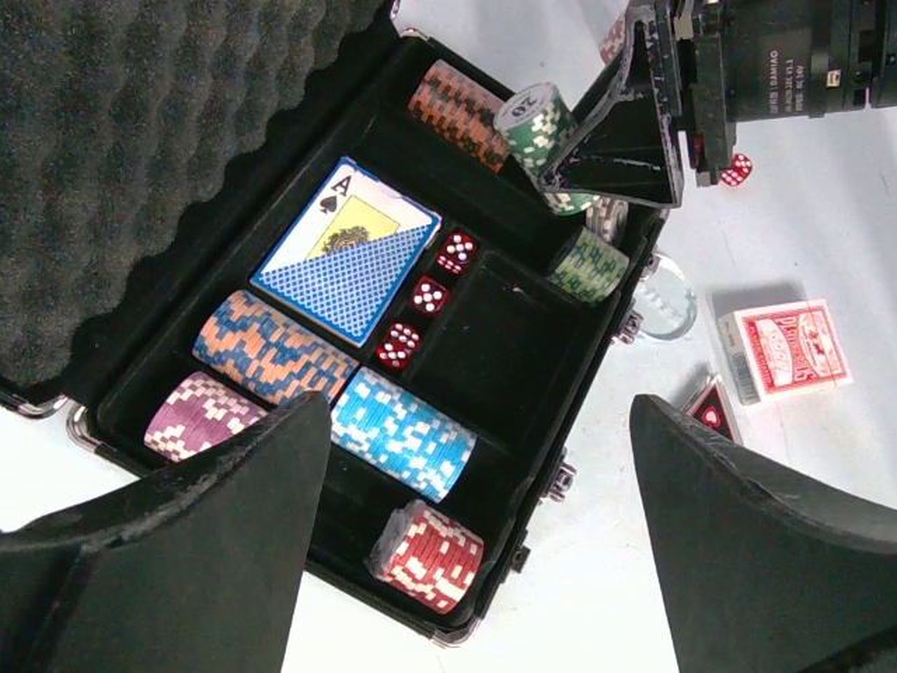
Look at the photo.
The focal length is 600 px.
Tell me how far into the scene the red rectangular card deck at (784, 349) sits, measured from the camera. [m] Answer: Estimated at 0.419 meters.
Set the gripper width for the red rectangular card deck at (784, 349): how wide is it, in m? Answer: The red rectangular card deck at (784, 349): about 0.063 meters.
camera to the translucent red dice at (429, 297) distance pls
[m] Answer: Depth: 0.330 meters.
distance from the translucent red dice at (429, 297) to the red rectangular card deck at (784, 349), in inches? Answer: Looks like 10.1 inches.
